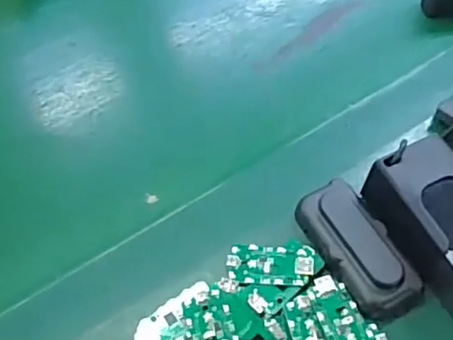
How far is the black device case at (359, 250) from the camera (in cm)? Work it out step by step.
Opposite edges: (315, 190), (404, 314)
Actual size ≈ 11.4 cm
Size in the image = √((404 − 315)² + (314 − 190)²) = 153 px
Focal length ≈ 560 px
Depth = focal length × actual size ÷ size in the image = 560 × 11.4 ÷ 153 = 41.7 cm
